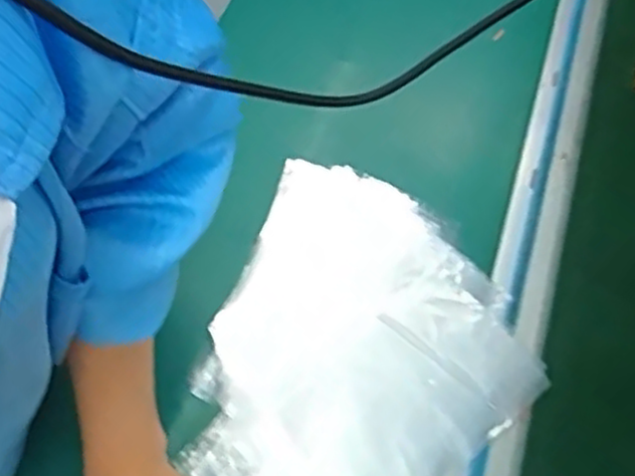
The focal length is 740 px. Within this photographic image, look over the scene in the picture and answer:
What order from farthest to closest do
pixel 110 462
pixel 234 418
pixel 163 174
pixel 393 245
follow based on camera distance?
pixel 393 245, pixel 234 418, pixel 110 462, pixel 163 174

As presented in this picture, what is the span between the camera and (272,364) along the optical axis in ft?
1.788

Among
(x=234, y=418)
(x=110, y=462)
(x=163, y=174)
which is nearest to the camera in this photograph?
(x=163, y=174)

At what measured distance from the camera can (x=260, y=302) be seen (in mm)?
565

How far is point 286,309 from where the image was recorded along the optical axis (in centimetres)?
56.6

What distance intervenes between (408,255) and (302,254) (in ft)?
0.272

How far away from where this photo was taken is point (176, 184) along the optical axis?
0.383 meters

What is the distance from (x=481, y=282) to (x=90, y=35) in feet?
1.441

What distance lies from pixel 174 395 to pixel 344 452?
0.397 feet

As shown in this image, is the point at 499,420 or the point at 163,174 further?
the point at 499,420

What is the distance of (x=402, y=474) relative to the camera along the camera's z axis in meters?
0.523

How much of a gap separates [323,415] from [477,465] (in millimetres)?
108

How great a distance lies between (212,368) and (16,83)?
0.361 m

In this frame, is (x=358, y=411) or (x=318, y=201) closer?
(x=358, y=411)

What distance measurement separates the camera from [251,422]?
52.1 cm

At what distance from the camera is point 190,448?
504 millimetres

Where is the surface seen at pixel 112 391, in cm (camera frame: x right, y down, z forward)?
(-12.6, 9.2, 44.7)

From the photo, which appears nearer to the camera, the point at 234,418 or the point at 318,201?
the point at 234,418

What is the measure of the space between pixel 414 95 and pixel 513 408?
39.7cm

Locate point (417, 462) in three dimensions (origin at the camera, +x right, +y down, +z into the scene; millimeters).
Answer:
(62, 147, 529)

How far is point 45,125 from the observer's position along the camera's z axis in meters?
0.213

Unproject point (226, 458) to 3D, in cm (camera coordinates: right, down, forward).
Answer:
(-6.4, 14.4, 50.5)

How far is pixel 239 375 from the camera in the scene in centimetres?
53.7
